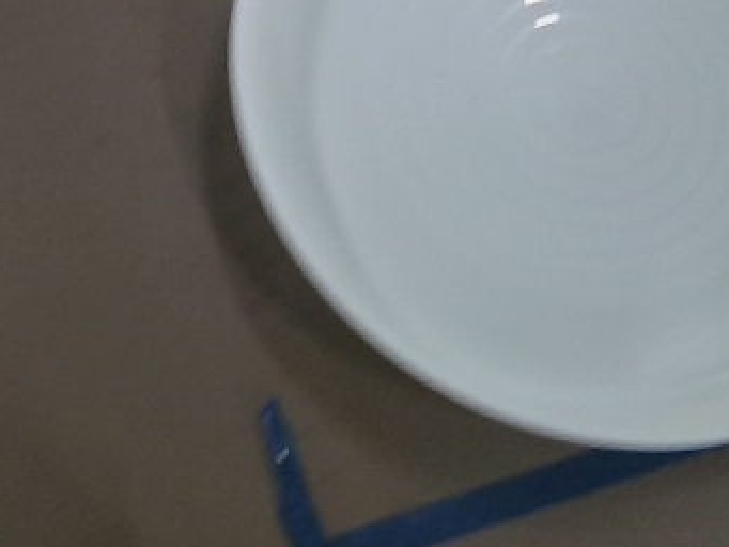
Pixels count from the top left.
How far is the spot at pixel (345, 313) from me, looking through this camera, in inches? Format: JSON
Answer:
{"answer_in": 9.6}
The spot at pixel (193, 511) — depth, in inches? Format: JSON
Answer:
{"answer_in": 9.5}
Quick one: depth of the spot at pixel (35, 473), in inches? Format: JSON
Answer:
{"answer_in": 9.3}
Distance of the spot at pixel (22, 65) from the lens, in inches? Format: JSON
Answer:
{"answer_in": 10.0}
